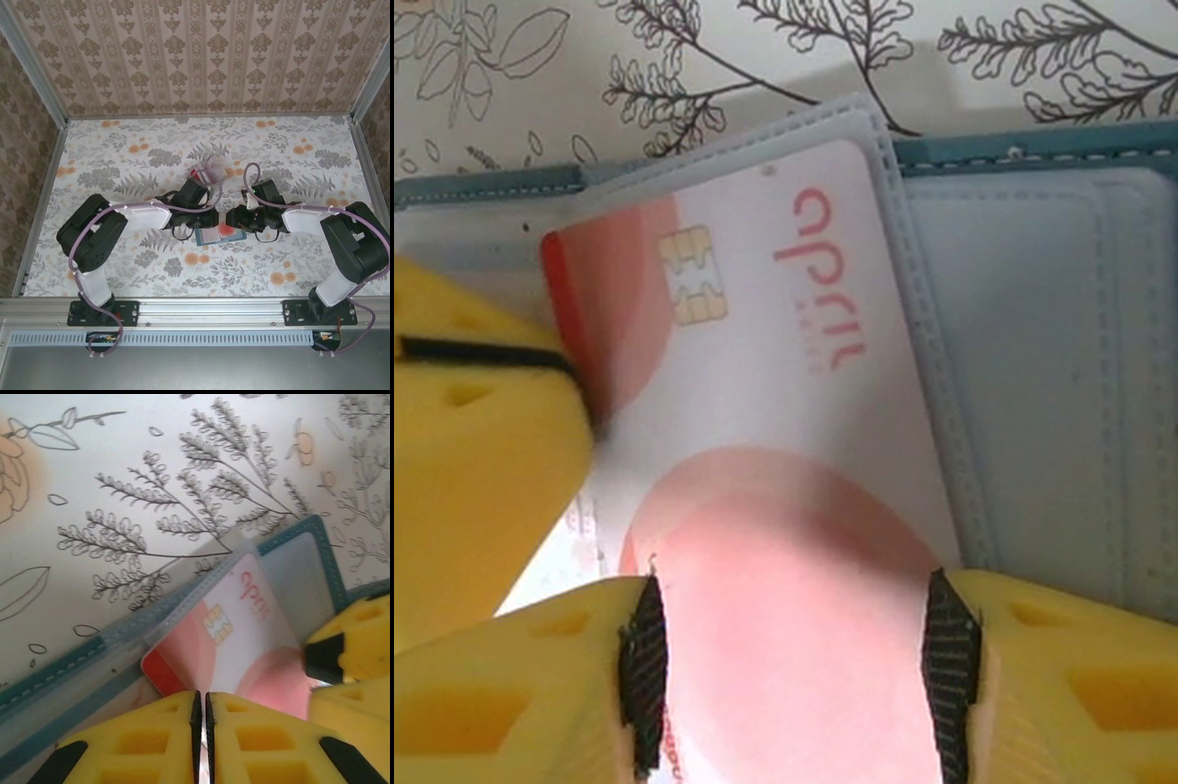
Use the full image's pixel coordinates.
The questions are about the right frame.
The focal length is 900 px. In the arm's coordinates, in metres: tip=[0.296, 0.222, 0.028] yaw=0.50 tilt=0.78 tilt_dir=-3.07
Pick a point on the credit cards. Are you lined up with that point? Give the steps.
Credit cards: at (763, 344)
Spot straight below the gripper: (856, 582)
Error right in the image ≈ -0.012 m
Error up in the image ≈ 0.026 m
Image right, in the arm's axes = (cos(yaw), sin(yaw)) = (cos(0.50), sin(0.50)) = (0.878, 0.479)
Image up, in the arm's axes = (-sin(yaw), cos(yaw)) = (-0.479, 0.878)
Move = error right × image right + error up × image up = -0.012 × (0.878, 0.479) + 0.026 × (-0.479, 0.878) = (-0.023, 0.017) m
Goal = tip + move = (0.296, 0.222) + (-0.023, 0.017) = (0.273, 0.239) m
Length of the move = √((-0.023)² + 0.017²) = 0.029 m
Lined up (within 0.02 m)? 0.029 ≥ 0.02, so no
